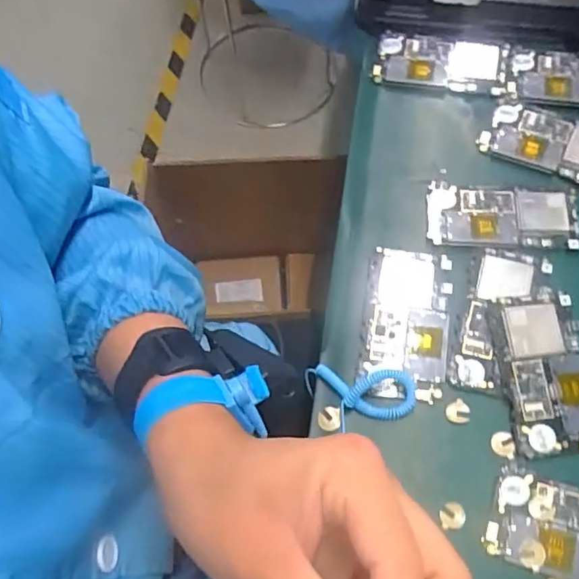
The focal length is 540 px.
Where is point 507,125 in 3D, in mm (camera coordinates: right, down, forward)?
(201, -146, 510)

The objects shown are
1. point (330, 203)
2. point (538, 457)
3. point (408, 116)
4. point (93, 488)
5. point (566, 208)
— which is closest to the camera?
point (93, 488)

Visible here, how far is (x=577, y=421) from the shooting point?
14.52 inches

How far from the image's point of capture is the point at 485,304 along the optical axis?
16.44 inches

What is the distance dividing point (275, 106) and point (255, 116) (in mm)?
60

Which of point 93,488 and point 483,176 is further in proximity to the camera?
point 483,176

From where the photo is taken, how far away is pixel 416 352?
409 millimetres

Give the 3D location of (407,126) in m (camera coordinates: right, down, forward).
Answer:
(0.112, -0.146, 0.527)

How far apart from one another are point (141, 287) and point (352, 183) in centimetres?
23.6

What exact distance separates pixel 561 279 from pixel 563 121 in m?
0.163

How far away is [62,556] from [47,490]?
0.135 ft

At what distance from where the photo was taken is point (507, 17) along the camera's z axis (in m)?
0.553

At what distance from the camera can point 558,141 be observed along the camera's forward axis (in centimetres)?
49.3

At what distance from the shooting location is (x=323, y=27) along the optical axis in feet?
3.919

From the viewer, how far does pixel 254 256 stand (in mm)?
1099

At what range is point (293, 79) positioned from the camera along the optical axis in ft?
5.107

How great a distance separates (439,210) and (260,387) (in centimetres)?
25.3

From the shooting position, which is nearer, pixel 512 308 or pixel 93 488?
pixel 93 488

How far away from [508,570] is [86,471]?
274 millimetres

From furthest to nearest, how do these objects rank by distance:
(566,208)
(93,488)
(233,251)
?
(233,251), (566,208), (93,488)

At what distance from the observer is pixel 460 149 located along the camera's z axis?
1.656ft

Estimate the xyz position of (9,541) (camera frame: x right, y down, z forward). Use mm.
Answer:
(-121, 110, 232)

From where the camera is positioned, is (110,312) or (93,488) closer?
(93,488)
